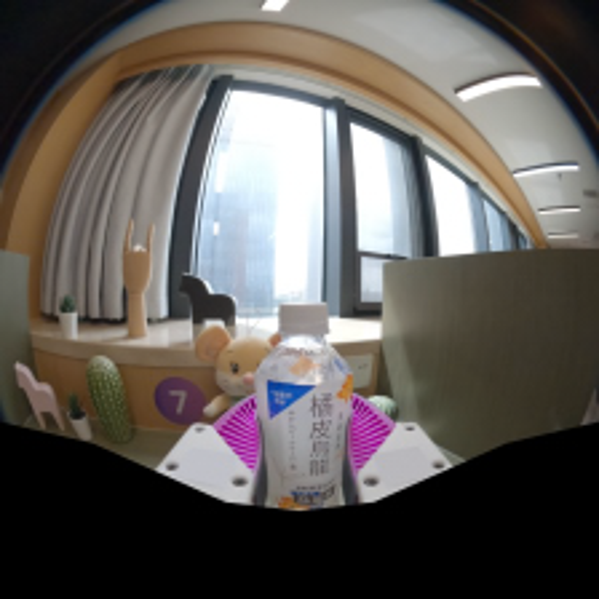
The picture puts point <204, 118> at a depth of 32.4 in.
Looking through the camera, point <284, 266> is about 45.8 in away.
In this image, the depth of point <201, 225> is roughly 38.5 in.
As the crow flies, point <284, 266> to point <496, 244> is 108.0 in.
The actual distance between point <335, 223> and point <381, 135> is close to 36.5 in.
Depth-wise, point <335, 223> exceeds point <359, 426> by 41.3 in.
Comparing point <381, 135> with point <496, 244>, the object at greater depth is point <496, 244>.
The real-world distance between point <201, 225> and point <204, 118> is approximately 23.0 in.
